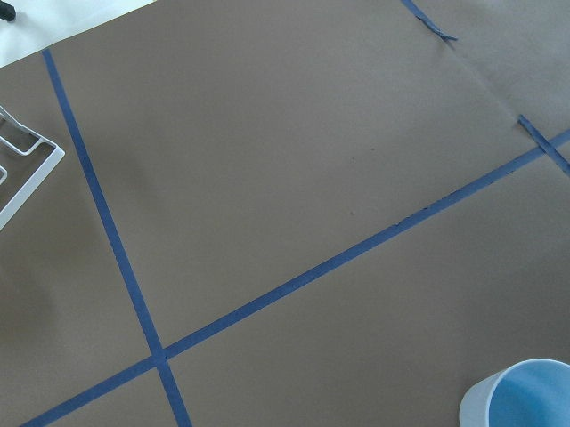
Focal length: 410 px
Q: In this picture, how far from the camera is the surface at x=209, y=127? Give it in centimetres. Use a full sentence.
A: From the viewpoint of this photo, the surface at x=209, y=127 is 43.3 centimetres away.
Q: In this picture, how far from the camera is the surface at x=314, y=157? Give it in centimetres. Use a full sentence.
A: From the viewpoint of this photo, the surface at x=314, y=157 is 40.9 centimetres away.
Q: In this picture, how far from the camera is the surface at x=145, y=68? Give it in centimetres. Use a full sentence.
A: From the viewpoint of this photo, the surface at x=145, y=68 is 47.2 centimetres away.
